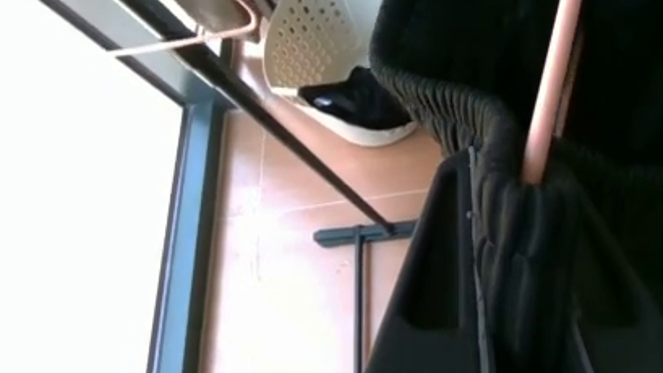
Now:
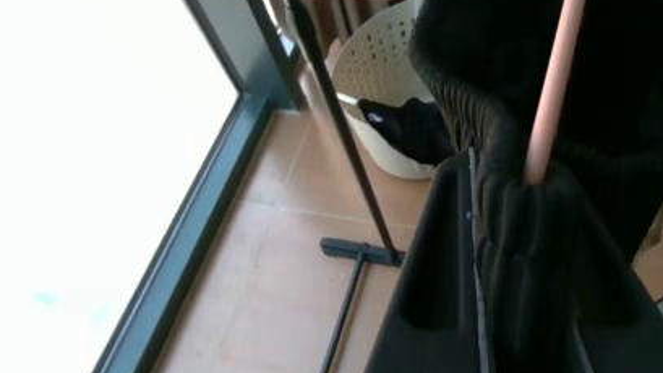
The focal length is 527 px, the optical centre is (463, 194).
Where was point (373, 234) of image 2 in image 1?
[362, 216]
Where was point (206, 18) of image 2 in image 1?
[114, 42]
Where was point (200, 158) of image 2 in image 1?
[166, 186]
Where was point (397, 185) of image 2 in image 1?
[371, 154]
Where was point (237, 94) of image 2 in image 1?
[181, 109]
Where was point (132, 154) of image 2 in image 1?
[92, 210]
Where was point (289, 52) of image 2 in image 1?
[218, 50]
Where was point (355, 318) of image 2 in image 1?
[372, 301]
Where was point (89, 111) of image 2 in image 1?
[27, 184]
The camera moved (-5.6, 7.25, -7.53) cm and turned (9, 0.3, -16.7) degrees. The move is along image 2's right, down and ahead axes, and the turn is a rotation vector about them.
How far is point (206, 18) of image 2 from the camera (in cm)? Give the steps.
Match in image 1: (114, 42)
Lens distortion: small
Corrected for the turn = (114, 42) rotated by (-9, -0.3, 16.7) degrees = (170, 38)
Disparity in x = 170 - 206 = -36 px
Pixels from centre = 170 - 463 = -293 px
Depth = (focal length * move right - pixels from centre * move ahead) / disparity = (527 * (-5.6) - (-293) * (-7.53)) / (-36) = (-2951.2 - 2206.29) / (-36) = -5157.49 / (-36) = 143.3 cm
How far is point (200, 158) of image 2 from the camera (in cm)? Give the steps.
Match in image 1: (166, 186)
Lens distortion: small
Corrected for the turn = (166, 186) rotated by (-9, -0.3, 16.7) degrees = (166, 182)
Disparity in x = 166 - 200 = -34 px
Pixels from centre = 166 - 463 = -297 px
Depth = (focal length * move right - pixels from centre * move ahead) / disparity = (527 * (-5.6) - (-297) * (-7.53)) / (-34) = (-2951.2 - 2236.41) / (-34) = -5187.61 / (-34) = 152.6 cm
